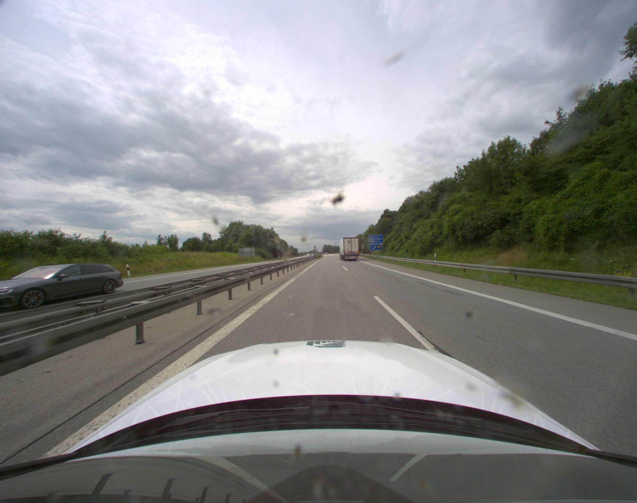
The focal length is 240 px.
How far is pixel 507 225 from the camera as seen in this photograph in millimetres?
19501

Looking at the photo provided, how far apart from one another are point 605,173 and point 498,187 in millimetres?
12349

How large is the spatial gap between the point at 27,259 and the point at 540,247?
35.4 meters

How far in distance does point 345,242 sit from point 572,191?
27483 millimetres

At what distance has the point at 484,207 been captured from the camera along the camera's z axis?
72.8 feet

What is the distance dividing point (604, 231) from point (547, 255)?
8.15 feet

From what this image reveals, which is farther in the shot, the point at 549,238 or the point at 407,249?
the point at 407,249

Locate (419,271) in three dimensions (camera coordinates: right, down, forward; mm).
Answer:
(7401, 1589, 18276)

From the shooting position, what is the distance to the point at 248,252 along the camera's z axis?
5893cm

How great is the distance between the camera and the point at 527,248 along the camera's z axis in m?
16.3

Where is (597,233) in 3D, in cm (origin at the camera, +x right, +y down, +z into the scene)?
(1350, -80, 1172)

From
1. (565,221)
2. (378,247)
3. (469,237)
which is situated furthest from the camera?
(378,247)

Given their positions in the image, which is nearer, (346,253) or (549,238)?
(549,238)

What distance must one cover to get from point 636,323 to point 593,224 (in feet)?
34.3

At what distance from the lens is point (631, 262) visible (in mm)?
9902

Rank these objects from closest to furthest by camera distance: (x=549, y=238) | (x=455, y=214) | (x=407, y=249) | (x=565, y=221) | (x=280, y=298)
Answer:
(x=280, y=298) < (x=565, y=221) < (x=549, y=238) < (x=455, y=214) < (x=407, y=249)

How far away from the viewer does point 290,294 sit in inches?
347

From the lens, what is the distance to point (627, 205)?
34.1 ft

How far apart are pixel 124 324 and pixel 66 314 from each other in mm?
1584

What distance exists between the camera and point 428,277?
1376 centimetres

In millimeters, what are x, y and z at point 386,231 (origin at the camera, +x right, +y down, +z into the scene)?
(16070, -4684, 60580)

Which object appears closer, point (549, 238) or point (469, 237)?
point (549, 238)

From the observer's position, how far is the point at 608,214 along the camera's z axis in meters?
11.4
